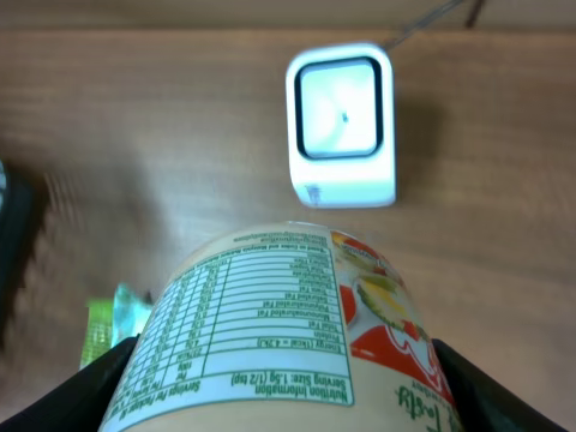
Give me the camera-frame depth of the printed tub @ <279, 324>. 6.9 cm
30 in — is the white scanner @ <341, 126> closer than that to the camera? yes
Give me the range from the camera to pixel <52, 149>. 50.9 cm
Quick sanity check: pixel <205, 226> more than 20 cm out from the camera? yes
